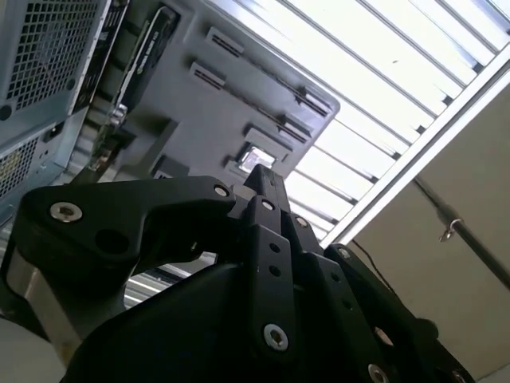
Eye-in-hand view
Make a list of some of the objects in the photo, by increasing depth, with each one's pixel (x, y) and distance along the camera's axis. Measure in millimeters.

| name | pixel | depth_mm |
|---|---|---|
| silver metal computer case | [47, 47] | 205 |
| grey plastic tray | [216, 91] | 334 |
| black metal pole | [453, 222] | 542 |

